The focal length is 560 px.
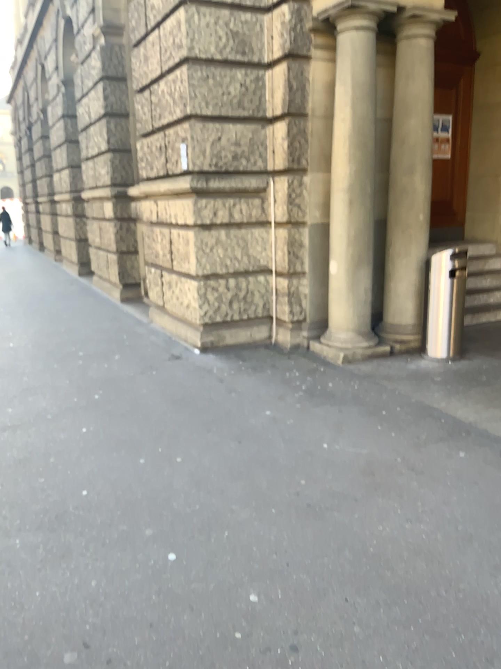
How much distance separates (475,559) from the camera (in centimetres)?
244

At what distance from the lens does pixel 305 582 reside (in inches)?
91.1

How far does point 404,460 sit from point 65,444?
2.17m

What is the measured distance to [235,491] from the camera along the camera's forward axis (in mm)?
3053

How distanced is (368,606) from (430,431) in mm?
1800

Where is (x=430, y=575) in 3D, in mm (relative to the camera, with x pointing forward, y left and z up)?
(2346, -760, -1038)

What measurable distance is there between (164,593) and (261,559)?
45cm

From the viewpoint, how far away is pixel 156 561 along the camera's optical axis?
2.46 m

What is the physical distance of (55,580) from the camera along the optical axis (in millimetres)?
2348

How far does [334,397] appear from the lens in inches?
175

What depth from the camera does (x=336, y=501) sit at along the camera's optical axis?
9.62 ft

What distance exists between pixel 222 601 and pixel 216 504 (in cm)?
73

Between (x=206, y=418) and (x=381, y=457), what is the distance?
1.31 m

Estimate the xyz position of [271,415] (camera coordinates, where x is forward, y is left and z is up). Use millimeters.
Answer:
(4117, -162, -650)

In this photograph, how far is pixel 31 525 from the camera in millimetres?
2762

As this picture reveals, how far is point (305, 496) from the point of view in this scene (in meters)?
2.99

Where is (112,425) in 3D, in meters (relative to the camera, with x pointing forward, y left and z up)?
(3.96, 0.97, -0.70)
